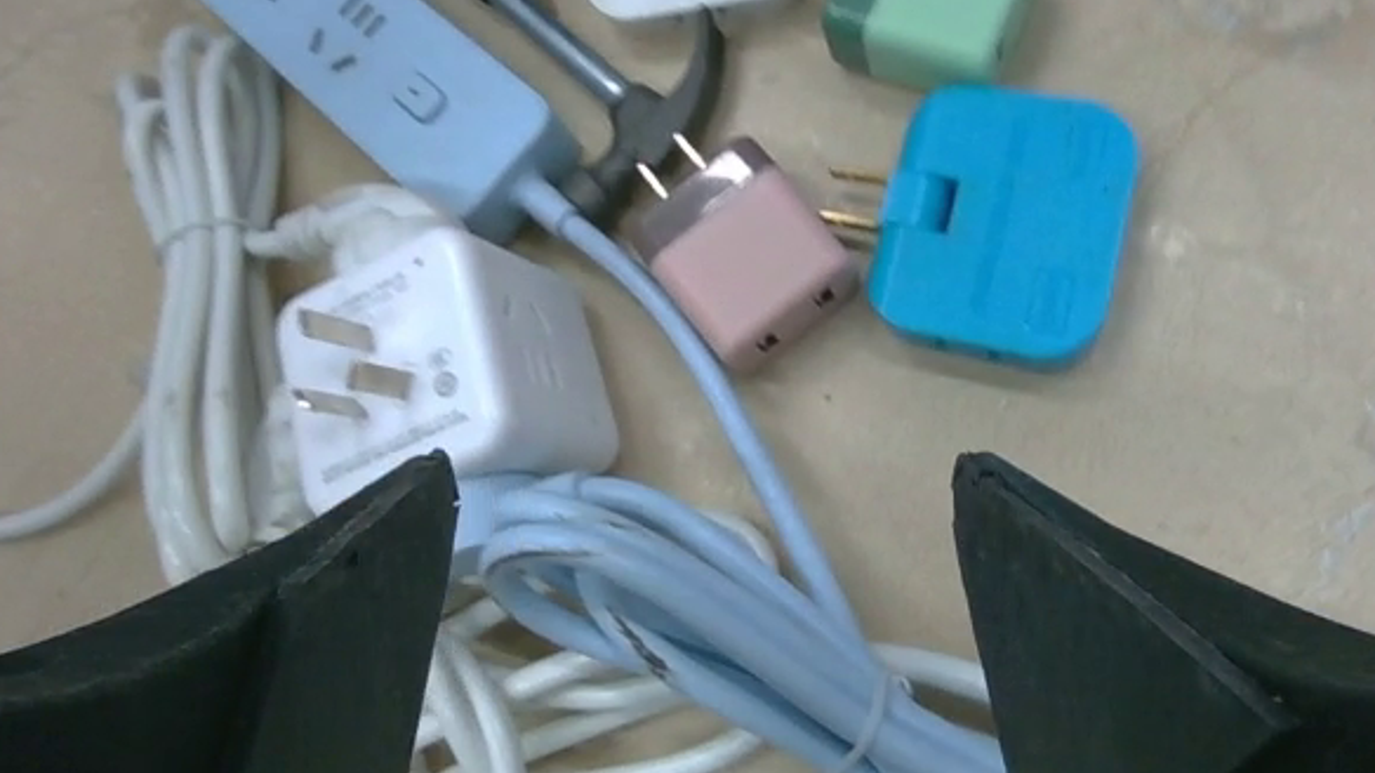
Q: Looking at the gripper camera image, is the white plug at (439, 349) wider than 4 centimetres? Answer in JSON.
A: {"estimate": true}
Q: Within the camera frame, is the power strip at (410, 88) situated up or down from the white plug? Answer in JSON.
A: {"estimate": "up"}
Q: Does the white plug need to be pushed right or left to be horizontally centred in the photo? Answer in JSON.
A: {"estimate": "right"}
